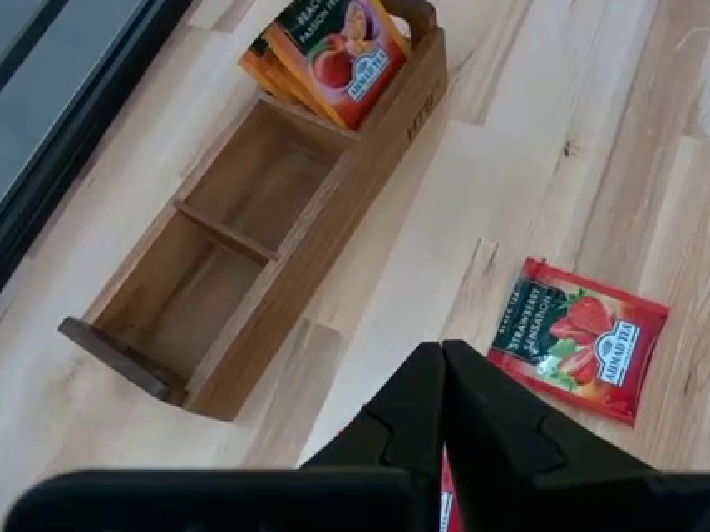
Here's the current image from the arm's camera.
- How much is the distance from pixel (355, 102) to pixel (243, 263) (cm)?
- 11.2 cm
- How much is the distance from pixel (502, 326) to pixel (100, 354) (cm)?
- 19.1 cm
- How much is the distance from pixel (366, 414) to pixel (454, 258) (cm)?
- 23.3 cm
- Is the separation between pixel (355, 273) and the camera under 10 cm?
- no
